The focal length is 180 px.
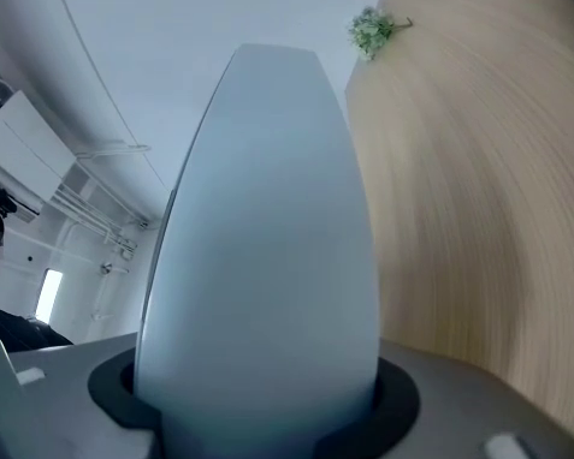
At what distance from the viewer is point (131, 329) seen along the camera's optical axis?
7.068ft

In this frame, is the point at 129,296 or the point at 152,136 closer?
the point at 152,136

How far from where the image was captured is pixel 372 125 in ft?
1.538

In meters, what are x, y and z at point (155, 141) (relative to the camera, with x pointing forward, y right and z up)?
(1.224, -1.080, 0.790)

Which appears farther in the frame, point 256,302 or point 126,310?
point 126,310

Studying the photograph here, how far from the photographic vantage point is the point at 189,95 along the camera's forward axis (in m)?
0.869

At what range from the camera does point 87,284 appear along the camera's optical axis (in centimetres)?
173.9

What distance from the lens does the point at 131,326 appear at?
7.162 ft

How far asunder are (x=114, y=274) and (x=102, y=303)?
0.589 metres

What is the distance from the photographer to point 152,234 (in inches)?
117.19

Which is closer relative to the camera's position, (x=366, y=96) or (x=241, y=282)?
(x=241, y=282)

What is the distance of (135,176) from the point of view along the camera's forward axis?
1732mm

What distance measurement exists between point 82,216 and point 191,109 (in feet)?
7.732

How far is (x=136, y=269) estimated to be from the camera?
265.6 centimetres

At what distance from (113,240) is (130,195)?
0.889 m

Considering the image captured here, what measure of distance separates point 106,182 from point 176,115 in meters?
2.061

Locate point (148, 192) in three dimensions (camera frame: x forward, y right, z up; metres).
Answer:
(2.117, -1.949, 0.567)

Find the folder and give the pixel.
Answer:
(267, 260)
